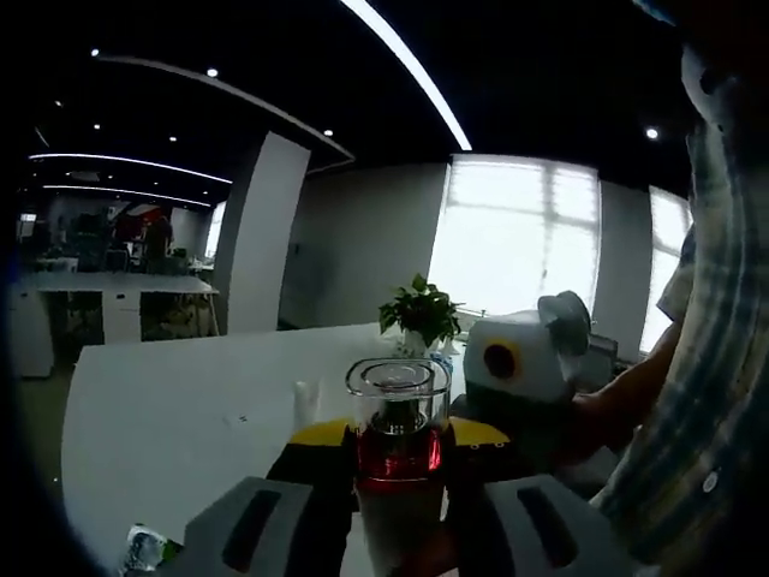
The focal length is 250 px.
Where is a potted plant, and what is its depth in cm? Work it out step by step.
Pixel: (423, 311)
Opposite edges: (395, 295), (441, 338)
Size in pixels = √((441 − 395)² + (338 − 295)²) = 63 px
Physical size ≈ 29.5 cm
Depth = focal length × physical size / size in pixels = 250 × 29.5 / 63 = 117.1 cm
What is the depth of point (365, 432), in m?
0.10
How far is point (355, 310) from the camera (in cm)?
308.6
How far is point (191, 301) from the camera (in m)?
2.94
